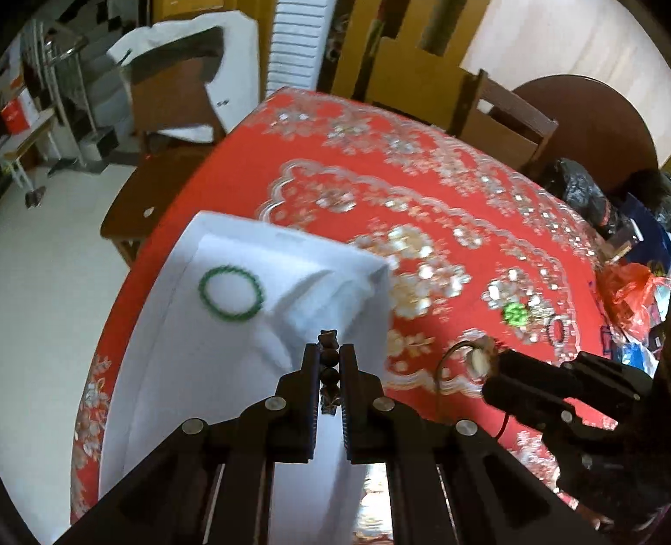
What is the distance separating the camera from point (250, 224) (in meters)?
0.254

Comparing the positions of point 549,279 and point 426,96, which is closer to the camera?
point 549,279

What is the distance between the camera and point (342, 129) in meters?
0.437

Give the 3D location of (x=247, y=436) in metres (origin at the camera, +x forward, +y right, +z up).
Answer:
(0.061, -0.025, -0.045)

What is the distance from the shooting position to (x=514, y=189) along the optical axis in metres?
0.500

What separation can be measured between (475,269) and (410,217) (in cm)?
11.6

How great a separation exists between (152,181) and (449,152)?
0.900 meters

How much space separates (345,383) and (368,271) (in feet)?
0.619

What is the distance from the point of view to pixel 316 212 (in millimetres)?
321

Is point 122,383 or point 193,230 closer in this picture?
point 122,383

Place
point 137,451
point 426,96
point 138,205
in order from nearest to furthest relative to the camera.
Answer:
1. point 137,451
2. point 138,205
3. point 426,96

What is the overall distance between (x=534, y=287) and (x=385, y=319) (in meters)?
0.308

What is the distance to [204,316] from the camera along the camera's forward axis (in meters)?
0.225

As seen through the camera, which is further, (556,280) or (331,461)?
(556,280)

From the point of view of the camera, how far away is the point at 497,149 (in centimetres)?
80.1

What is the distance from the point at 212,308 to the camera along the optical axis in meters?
0.230

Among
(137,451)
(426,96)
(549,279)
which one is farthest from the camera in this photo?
(426,96)

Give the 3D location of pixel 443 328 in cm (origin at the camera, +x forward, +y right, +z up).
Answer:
(27.7, 12.1, -6.2)

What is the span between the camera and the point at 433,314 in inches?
11.17

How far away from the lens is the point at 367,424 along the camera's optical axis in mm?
74

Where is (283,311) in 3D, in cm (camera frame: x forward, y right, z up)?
(24.4, -4.9, -3.7)

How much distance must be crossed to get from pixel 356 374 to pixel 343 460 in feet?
0.498

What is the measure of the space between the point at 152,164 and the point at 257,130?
0.685 metres
